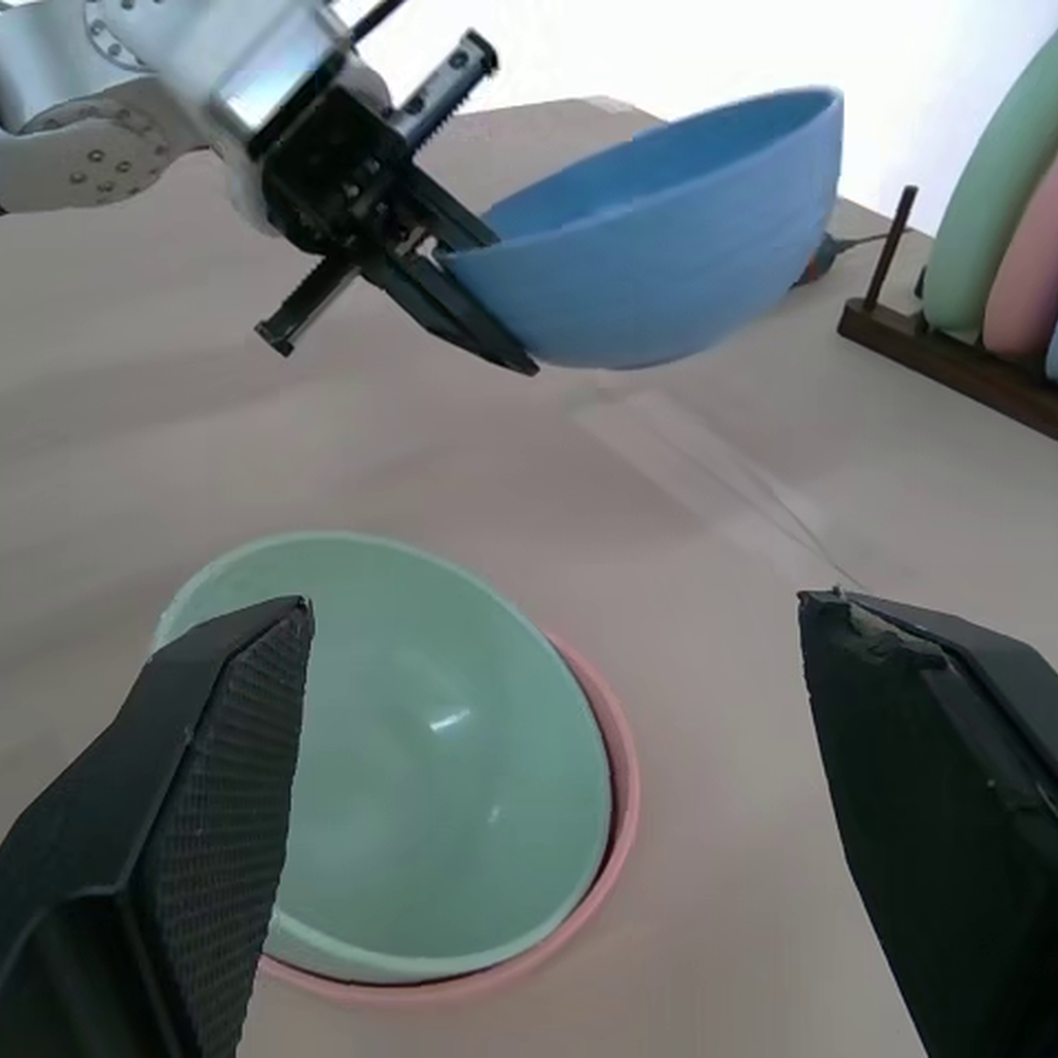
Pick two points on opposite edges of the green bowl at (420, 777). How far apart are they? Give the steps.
Physical size ≈ 13.9 cm
Opposite edges: (334, 534), (496, 989)
Size in the image = sqrt((496 - 334)^2 + (989 - 534)^2) = 483 px
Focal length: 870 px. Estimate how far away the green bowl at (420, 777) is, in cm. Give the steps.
Depth = focal length * physical size / size in the image = 870 * 13.9 / 483 = 25.0 cm
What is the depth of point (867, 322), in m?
0.558
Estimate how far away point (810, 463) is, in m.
0.461
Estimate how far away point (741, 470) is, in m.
0.452
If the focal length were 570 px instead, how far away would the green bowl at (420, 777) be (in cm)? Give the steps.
Depth = focal length * physical size / size in the image = 570 * 13.9 / 483 = 16.4 cm
